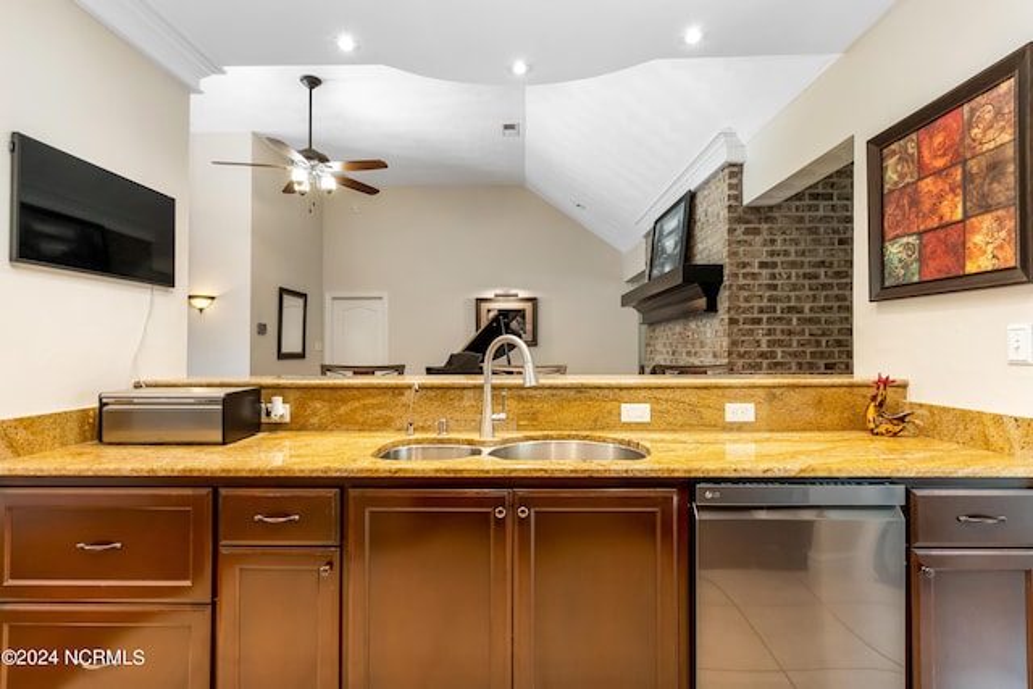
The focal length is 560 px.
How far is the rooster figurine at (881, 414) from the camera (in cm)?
210.5
